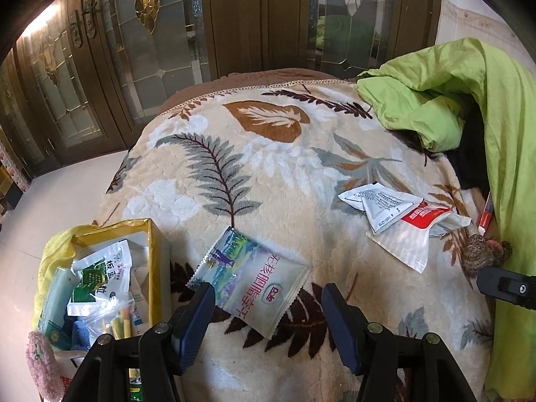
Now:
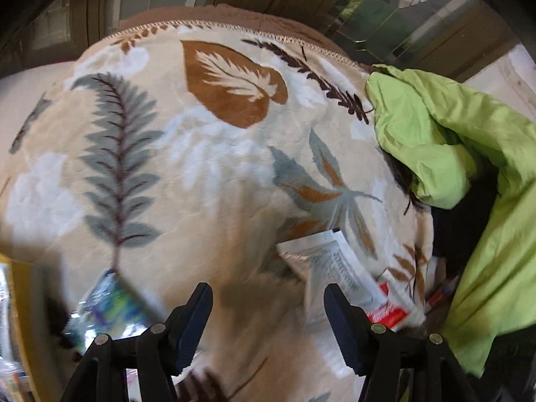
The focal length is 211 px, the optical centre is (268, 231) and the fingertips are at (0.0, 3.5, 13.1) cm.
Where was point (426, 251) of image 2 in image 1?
[454, 182]
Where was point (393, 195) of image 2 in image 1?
[410, 156]
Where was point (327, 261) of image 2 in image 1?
[374, 197]
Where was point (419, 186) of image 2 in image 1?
[422, 138]
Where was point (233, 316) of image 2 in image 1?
[323, 240]
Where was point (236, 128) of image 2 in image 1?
[286, 143]
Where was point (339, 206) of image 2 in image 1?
[370, 168]
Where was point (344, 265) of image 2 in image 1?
[388, 197]
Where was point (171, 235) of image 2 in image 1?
[268, 202]
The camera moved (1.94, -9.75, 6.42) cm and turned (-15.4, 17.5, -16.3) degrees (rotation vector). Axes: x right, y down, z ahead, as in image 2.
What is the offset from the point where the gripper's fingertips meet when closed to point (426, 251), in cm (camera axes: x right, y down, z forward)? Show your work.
In image 1: (454, 182)
Lens distortion: significant, but it mostly cancels in the depth
Corrected for the turn = (454, 182) rotated by (15.4, -17.5, 16.3) degrees = (381, 175)
Parallax in y = 175 - 251 = -76 px
Pixels from centre = 175 - 231 = -56 px
Depth = (focal length * move down - pixels from centre * move ahead) / parallax = (211 * (-9.75) - (-56) * 6.42) / (-76) = (-2057.25 - (-359.52)) / (-76) = -1697.73 / (-76) = 22.3 cm
Right of the camera ~ 21.0 cm
Down from the camera ~ 2.6 cm
From the fingertips = (right, down, depth) - fingertips = (21.0, 2.6, 22.3) - (0.0, 3.5, 13.1) = (21.0, -0.9, 9.2) cm
Would closing now pinch that exact spot? no
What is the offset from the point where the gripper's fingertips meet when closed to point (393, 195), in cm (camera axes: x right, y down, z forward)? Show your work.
In image 1: (410, 156)
Lens distortion: significant, but it mostly cancels in the depth
Corrected for the turn = (410, 156) rotated by (15.4, -17.5, 16.3) degrees = (361, 137)
Parallax in y = 137 - 195 = -58 px
Pixels from centre = 137 - 231 = -94 px
Depth = (focal length * move down - pixels from centre * move ahead) / parallax = (211 * (-9.75) - (-94) * 6.42) / (-58) = (-2057.25 - (-603.48)) / (-58) = -1453.77 / (-58) = 25.1 cm
Right of the camera ~ 17.1 cm
Down from the camera ~ -4.9 cm
From the fingertips = (right, down, depth) - fingertips = (17.1, -4.9, 25.1) - (0.0, 3.5, 13.1) = (17.1, -8.4, 12.0) cm
Would closing now pinch that exact spot? no
